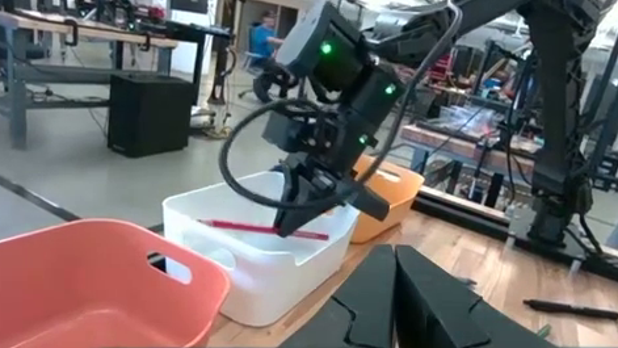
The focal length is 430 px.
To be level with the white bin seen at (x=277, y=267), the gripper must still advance 21.5cm.
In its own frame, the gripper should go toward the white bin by 8.1cm to the left and 12.4cm down.
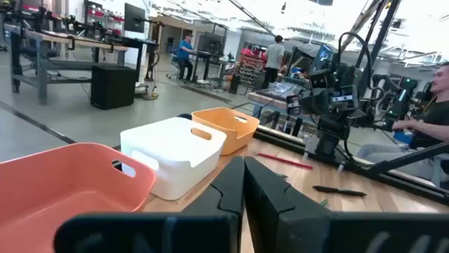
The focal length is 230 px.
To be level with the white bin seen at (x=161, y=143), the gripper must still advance 38.0cm.
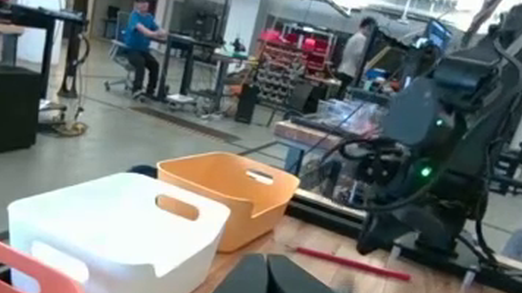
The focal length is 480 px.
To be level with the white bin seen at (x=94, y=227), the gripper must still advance 38.0cm.
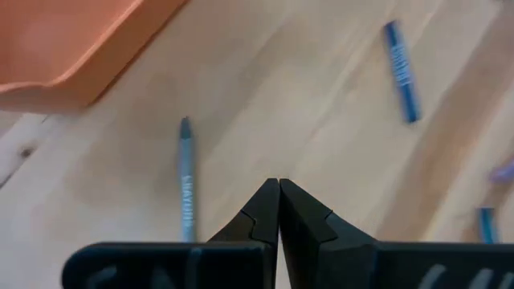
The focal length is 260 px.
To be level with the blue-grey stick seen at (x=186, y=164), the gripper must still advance 6.2cm.
